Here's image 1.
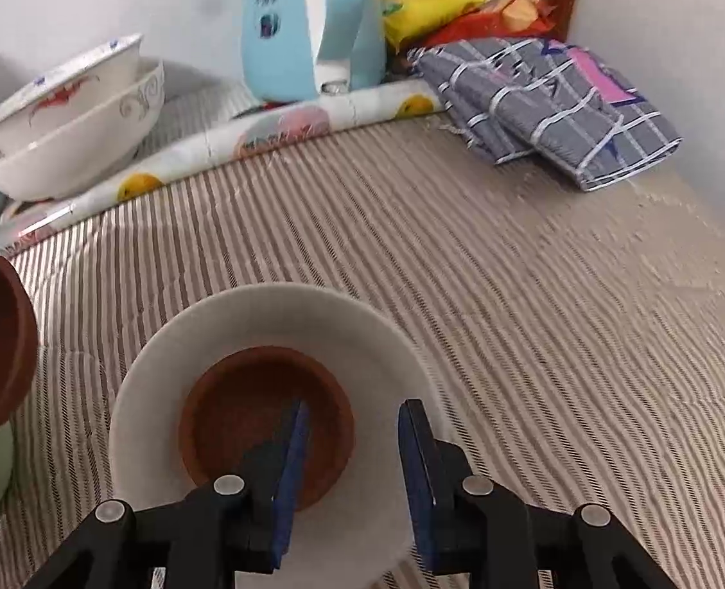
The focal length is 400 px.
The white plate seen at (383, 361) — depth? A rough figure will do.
0.15m
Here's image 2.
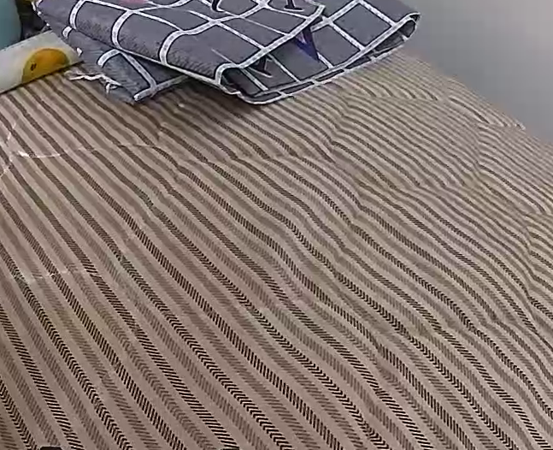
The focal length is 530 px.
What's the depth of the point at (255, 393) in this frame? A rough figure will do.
0.20m
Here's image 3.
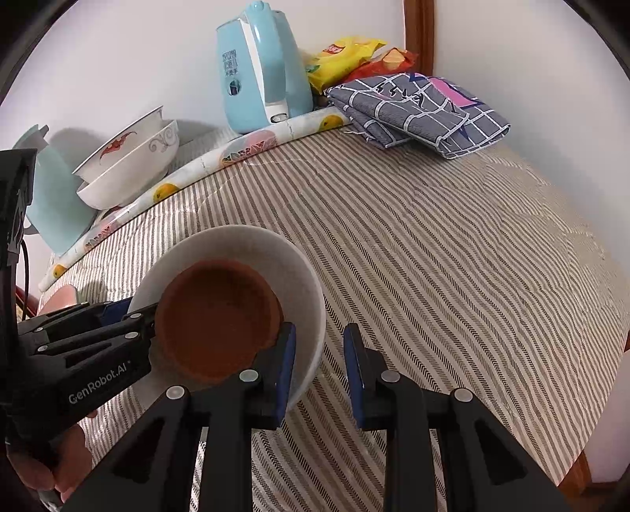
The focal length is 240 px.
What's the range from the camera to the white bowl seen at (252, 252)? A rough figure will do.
0.14m
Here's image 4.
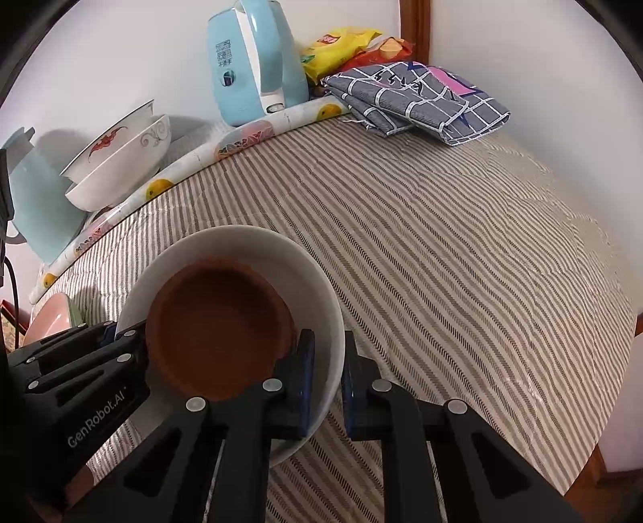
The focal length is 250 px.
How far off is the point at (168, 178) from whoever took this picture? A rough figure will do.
0.24m
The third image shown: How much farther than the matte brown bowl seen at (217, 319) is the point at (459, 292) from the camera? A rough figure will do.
0.04m
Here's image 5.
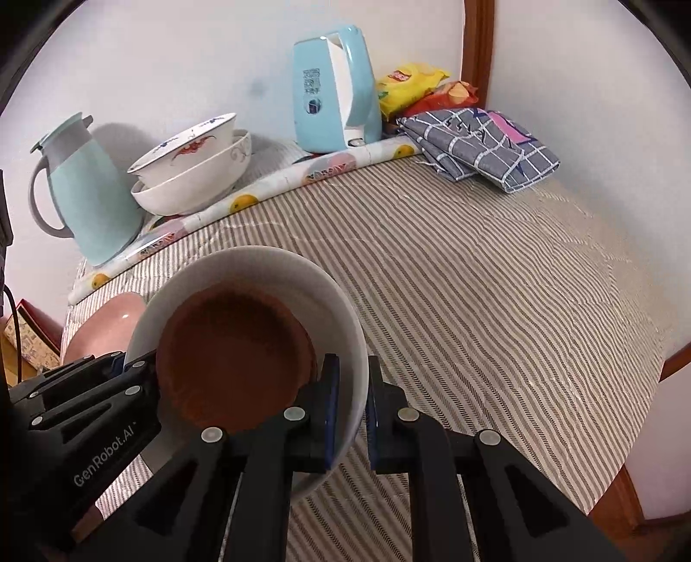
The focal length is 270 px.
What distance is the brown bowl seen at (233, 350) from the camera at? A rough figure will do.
0.12m
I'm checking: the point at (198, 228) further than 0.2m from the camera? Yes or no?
yes
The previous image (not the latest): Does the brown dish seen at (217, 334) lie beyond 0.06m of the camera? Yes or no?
yes
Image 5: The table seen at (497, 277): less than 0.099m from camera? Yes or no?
no
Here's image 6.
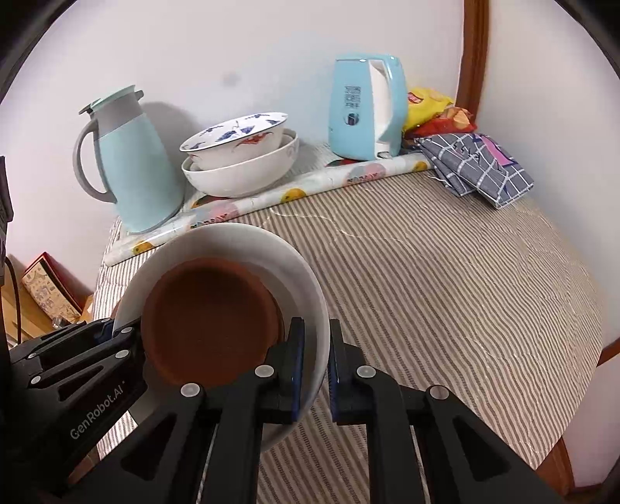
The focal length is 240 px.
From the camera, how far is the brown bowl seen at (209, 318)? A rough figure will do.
0.12m
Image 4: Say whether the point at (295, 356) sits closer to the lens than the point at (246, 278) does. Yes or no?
yes
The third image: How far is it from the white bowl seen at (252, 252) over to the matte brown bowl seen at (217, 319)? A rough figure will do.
0.05m
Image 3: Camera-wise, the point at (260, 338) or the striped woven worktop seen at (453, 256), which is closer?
the point at (260, 338)
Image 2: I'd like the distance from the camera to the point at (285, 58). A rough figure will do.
0.39m
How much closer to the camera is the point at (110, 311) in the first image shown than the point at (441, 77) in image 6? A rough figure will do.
0.23m
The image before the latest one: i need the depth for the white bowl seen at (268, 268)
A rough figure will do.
0.13m
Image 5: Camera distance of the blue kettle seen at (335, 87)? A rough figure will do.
0.29m
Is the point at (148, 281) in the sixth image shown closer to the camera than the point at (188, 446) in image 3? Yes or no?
no
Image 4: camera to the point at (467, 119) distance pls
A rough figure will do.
0.28m
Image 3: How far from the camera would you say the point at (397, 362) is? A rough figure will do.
0.15m
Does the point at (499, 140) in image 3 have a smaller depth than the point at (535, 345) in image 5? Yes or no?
no
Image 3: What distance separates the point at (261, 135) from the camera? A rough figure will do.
0.28m
